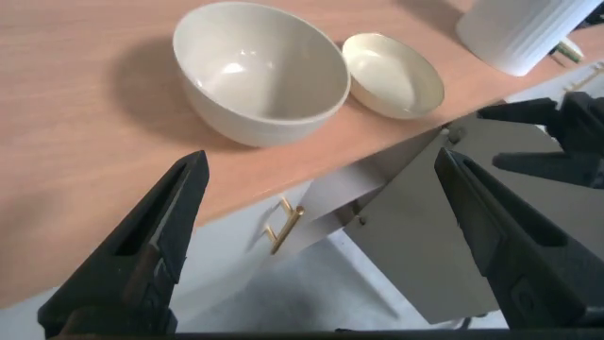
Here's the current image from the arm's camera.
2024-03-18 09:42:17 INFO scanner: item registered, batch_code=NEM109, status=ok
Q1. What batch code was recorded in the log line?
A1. The batch code recorded was NEM109.

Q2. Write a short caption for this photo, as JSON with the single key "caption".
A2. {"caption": "Two pale bowls near the edge of a counter, seen between the dark fingers of a gripper"}

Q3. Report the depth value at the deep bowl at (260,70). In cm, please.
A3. 33.5

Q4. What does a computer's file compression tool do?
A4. It makes files take up less storage space by encoding their data more efficiently.

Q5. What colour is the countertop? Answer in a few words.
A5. Light orange-brown

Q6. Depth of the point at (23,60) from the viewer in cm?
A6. 27.0

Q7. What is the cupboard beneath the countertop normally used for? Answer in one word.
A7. Storage

